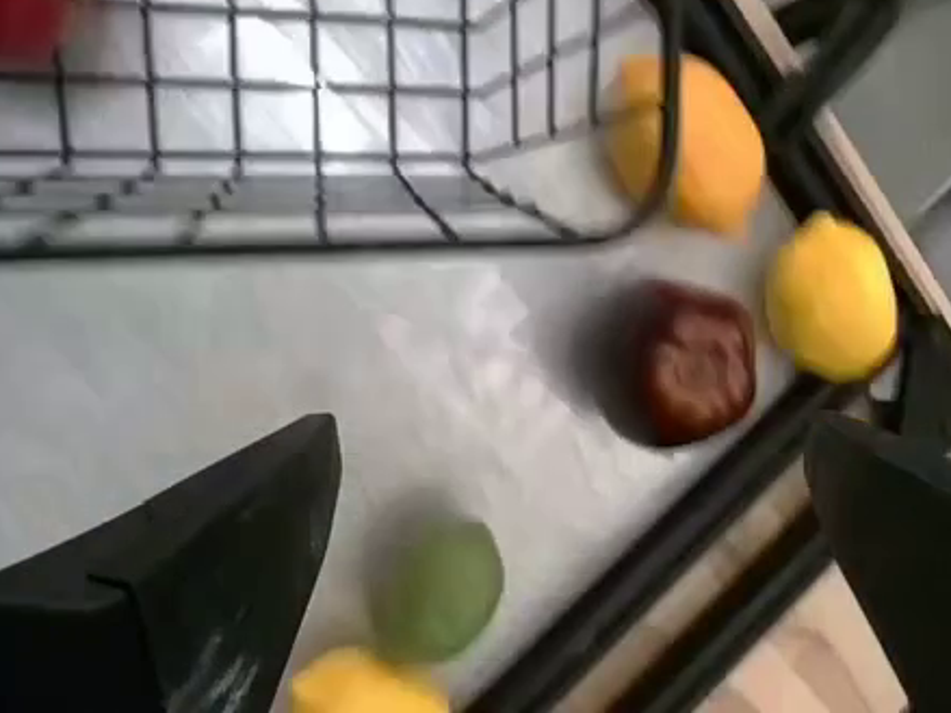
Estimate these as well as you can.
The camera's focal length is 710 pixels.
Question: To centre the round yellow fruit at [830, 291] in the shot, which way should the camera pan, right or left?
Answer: Right.

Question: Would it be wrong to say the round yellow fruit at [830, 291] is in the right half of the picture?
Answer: No.

